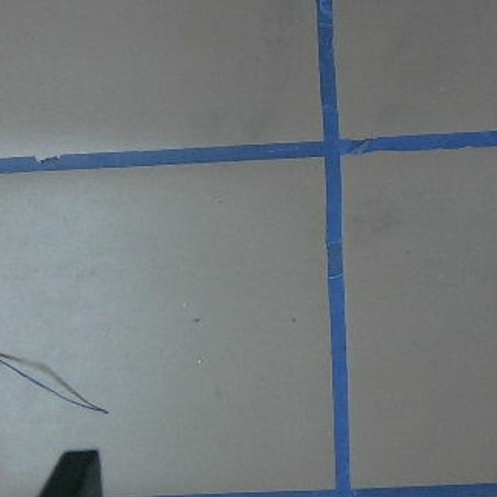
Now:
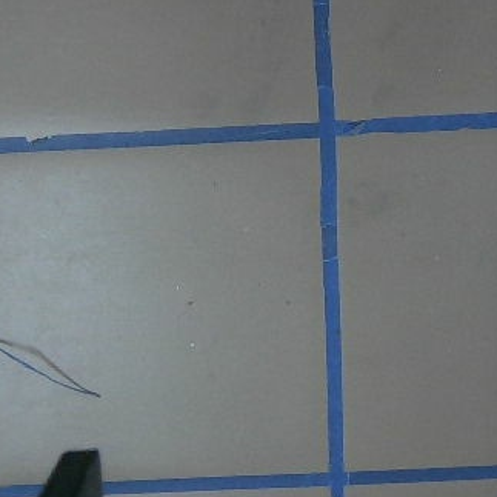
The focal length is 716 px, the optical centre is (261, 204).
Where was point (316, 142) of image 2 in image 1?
[321, 161]
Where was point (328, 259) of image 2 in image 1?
[334, 276]
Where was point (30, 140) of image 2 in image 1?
[39, 160]
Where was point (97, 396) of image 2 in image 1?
[105, 412]
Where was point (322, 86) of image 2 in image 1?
[326, 106]
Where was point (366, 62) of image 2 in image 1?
[371, 81]
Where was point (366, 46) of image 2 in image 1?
[370, 66]
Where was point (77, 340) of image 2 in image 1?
[85, 357]
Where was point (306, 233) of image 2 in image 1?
[312, 250]
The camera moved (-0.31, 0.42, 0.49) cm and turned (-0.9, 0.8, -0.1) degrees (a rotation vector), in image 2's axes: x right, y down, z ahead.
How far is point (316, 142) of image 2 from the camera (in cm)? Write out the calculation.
In image 1: (321, 161)
Lens distortion: small
Without the rotation = (321, 161) rotated by (0.9, -0.8, 0.1) degrees = (311, 150)
Shift in y = 150 - 142 = 8 px, too small to triangulate
Estimated depth: about 45.4 cm
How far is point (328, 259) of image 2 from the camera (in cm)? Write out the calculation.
In image 1: (334, 276)
Lens distortion: small
Without the rotation = (334, 276) rotated by (0.9, -0.8, 0.1) degrees = (324, 265)
Shift in y = 265 - 259 = 6 px, too small to triangulate
Estimated depth: about 46.7 cm
